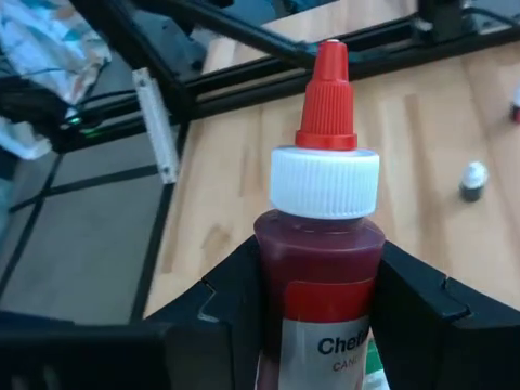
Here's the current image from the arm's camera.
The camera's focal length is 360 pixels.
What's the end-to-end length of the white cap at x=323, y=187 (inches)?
about 1.0 in

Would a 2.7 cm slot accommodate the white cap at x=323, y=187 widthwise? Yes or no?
yes

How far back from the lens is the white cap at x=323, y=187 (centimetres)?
about 8.1 cm

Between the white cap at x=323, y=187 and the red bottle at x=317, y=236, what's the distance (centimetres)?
about 1.2 cm

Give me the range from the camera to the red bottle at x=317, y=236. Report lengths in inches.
about 3.3 in

